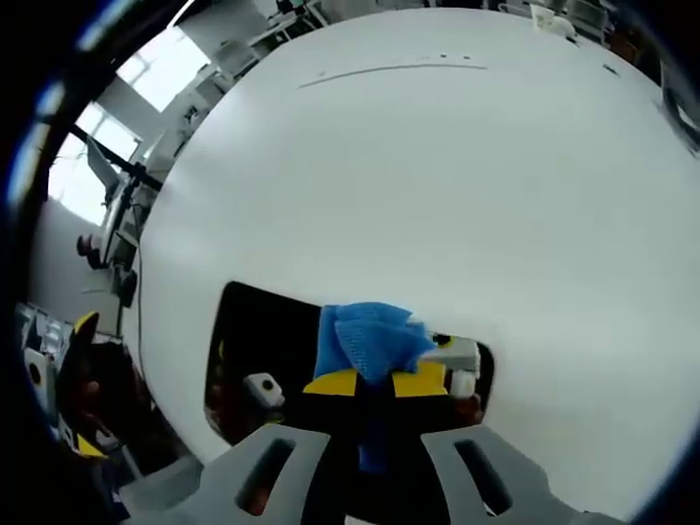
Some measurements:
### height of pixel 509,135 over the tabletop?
0.0 cm

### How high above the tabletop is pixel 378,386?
3.7 cm

